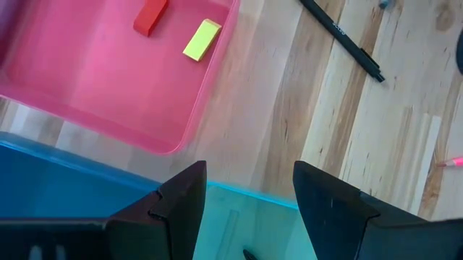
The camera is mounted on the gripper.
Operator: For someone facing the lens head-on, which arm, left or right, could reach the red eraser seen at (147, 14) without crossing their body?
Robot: right
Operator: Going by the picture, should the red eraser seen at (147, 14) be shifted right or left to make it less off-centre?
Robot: right
